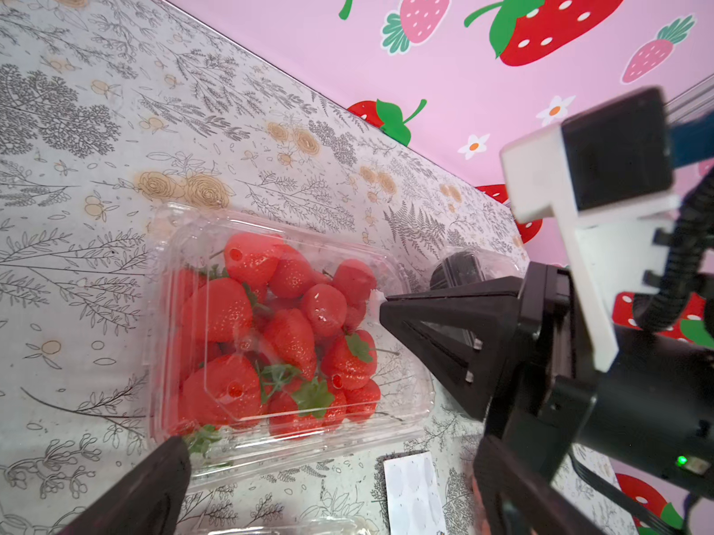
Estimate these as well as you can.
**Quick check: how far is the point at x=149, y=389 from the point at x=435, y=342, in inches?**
7.3 in.

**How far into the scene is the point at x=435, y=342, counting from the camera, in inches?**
6.8 in.

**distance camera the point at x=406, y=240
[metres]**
0.442 m.

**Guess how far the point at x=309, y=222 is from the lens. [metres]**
0.336 m.

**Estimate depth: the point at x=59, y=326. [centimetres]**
17.2 cm.

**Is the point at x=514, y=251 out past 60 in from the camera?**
No.

